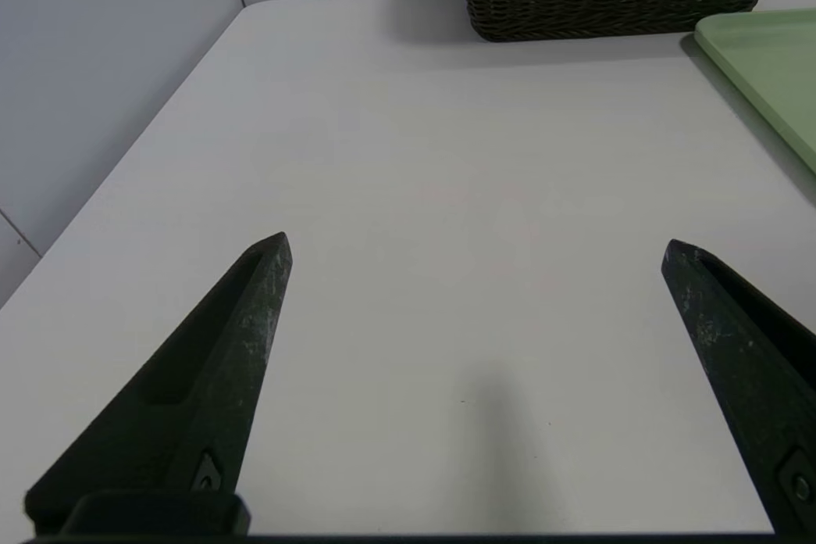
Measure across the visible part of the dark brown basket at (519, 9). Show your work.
Real size ≈ 22.6 cm
Edge pixels: (468, 11), (739, 11)
Apparent size = 739 − 468 = 271 px
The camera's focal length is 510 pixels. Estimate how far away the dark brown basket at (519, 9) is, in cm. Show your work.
Distance from the camera = focal length × real size ÷ apparent size = 510 × 22.6 ÷ 271 = 42.5 cm
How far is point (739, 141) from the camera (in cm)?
30.8
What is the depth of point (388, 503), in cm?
17.0
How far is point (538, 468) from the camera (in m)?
0.175
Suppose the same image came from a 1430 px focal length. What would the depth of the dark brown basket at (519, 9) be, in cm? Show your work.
Distance from the camera = focal length × real size ÷ apparent size = 1430 × 22.6 ÷ 271 = 119.3 cm
